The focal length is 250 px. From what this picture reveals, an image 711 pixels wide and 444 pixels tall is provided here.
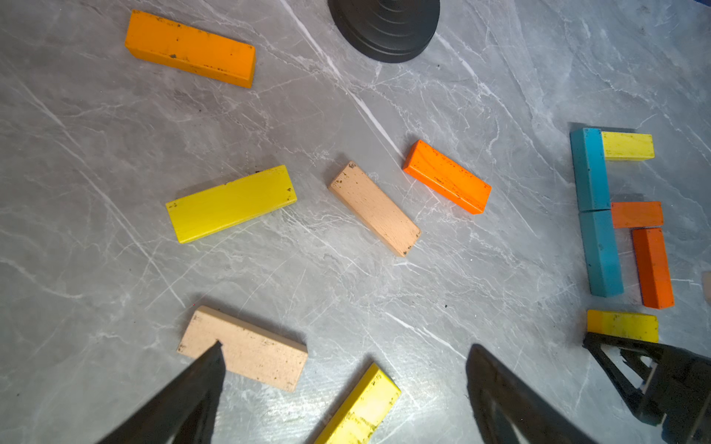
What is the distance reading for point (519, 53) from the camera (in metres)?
0.293

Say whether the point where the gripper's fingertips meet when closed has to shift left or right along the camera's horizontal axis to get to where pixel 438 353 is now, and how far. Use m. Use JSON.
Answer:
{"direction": "right", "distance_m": 0.085}

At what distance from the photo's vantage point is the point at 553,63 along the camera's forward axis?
0.305m

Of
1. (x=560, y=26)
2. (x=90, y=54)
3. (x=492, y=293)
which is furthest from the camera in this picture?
(x=560, y=26)

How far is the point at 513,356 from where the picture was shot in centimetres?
25.6

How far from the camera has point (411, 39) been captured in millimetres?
242

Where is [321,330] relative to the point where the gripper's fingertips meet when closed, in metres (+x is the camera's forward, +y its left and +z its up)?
(0.116, 0.023, -0.039)

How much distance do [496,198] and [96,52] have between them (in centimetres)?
37.2

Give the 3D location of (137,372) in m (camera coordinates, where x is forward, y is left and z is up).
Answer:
(0.178, 0.150, -0.104)

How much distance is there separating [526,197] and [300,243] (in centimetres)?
25.1

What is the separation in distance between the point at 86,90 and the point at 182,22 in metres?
0.087

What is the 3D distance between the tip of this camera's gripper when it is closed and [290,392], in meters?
0.127

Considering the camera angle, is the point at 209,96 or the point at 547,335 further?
the point at 547,335

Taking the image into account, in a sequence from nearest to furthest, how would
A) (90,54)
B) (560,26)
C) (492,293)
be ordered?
(90,54)
(492,293)
(560,26)

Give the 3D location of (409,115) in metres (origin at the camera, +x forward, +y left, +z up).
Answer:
(0.249, -0.061, 0.096)

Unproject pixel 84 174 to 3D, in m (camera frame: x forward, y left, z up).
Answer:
(0.180, 0.191, 0.030)

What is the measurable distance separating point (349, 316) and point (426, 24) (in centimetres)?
27.3

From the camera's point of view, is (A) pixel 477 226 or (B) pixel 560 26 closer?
(A) pixel 477 226

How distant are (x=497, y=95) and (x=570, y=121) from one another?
4.28 inches

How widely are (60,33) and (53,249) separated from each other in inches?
5.87

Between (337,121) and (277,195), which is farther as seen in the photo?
(337,121)

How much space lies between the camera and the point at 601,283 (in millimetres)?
278

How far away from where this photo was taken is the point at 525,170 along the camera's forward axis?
28.0 centimetres

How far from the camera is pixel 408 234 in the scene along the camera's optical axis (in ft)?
0.727

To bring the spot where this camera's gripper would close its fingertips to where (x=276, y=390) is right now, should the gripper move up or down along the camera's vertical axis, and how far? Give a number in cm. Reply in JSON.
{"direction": "down", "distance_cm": 7.9}

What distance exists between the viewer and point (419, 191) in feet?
0.803

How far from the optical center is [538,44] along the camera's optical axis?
0.302 metres
